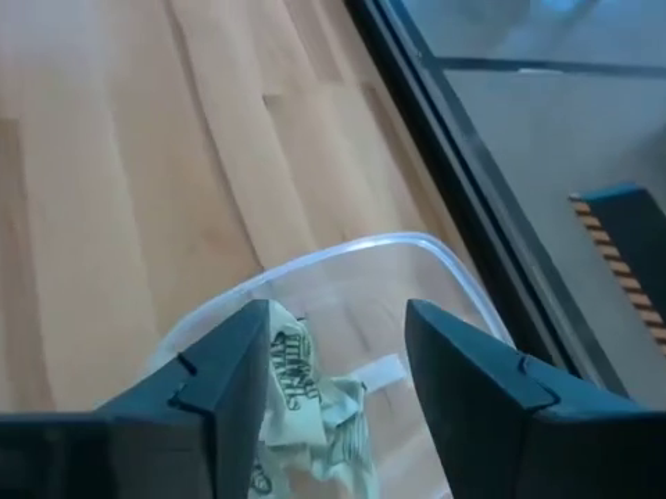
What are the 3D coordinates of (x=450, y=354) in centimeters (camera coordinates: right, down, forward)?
(2.1, 1.9, 8.2)

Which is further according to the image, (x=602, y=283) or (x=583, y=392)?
(x=602, y=283)

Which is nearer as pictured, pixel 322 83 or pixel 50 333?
pixel 50 333

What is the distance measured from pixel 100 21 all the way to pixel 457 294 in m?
0.263

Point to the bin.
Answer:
(433, 254)

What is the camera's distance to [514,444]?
64 millimetres

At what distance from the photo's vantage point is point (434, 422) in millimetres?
91

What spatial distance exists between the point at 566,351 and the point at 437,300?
72 mm

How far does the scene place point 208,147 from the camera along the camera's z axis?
0.244 metres

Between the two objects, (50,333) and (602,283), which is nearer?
(50,333)

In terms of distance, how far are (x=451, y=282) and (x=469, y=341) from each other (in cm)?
18.9

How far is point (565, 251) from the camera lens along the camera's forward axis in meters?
1.607

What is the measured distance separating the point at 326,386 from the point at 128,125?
167mm

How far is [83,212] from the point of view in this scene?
0.202m

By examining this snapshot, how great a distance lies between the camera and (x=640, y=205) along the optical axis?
1.885m

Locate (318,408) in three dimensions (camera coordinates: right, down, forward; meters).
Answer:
(-0.006, 0.062, 0.176)

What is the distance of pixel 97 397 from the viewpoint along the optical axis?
172 millimetres

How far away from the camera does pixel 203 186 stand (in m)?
0.232
